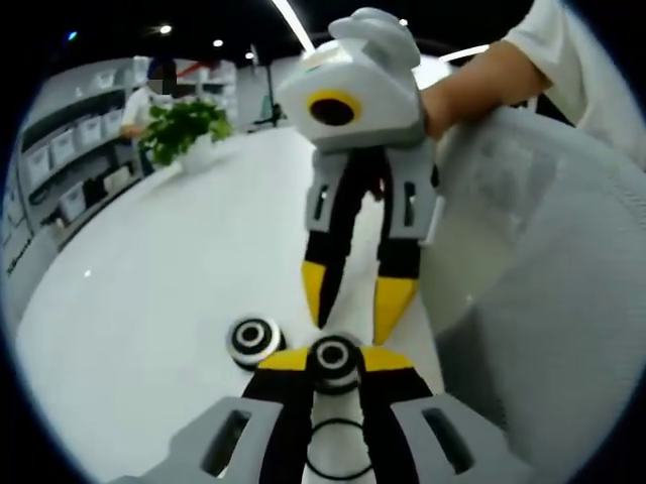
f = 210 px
Q1. What's the camera's distance to the surface at (415, 96)?
[A] 13.0cm
[B] 19.4cm
[C] 29.1cm
[D] 8.7cm
A1. [D] 8.7cm

Q2. What's the camera's distance to the surface at (409, 239)?
[A] 11.4cm
[B] 6.5cm
[C] 3.7cm
A2. [A] 11.4cm

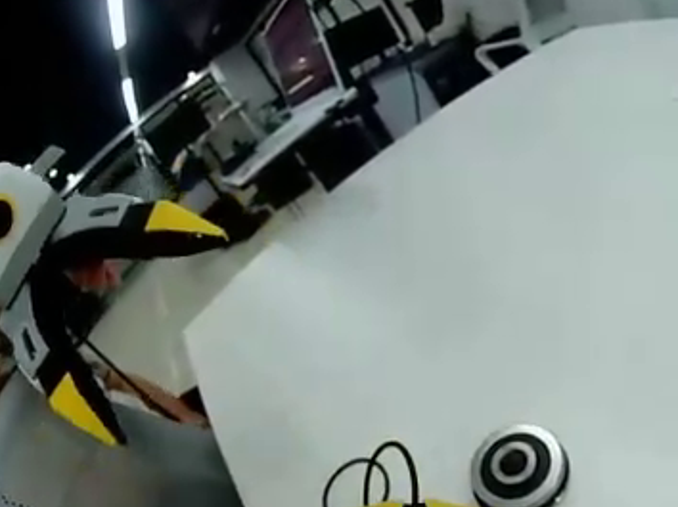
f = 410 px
Q3. What's the camera's distance to the surface at (477, 182)?
[A] 120.5cm
[B] 69.3cm
[C] 22.9cm
[D] 39.8cm
A3. [D] 39.8cm

Q4. What's the camera's distance to the surface at (617, 253)?
[A] 21.5cm
[B] 47.1cm
A4. [A] 21.5cm

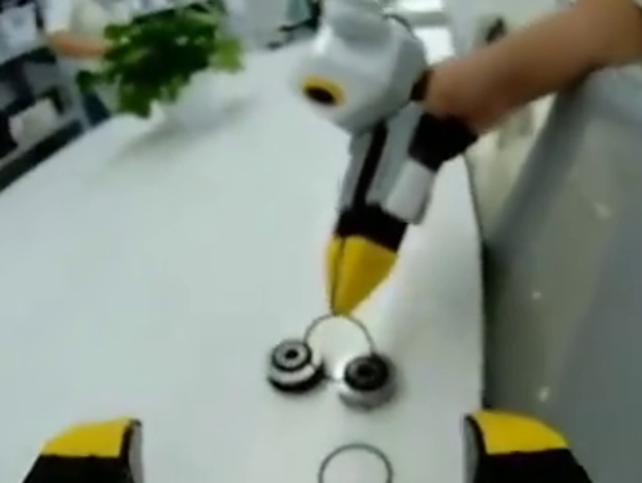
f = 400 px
Q5. What's the camera's distance to the surface at (308, 367)?
[A] 57.1cm
[B] 120.7cm
[C] 27.0cm
[D] 254.9cm
A5. [C] 27.0cm

Q6. What's the camera's distance to the surface at (272, 82)?
[A] 53.6cm
[B] 78.4cm
[C] 114.9cm
[D] 168.2cm
A6. [C] 114.9cm

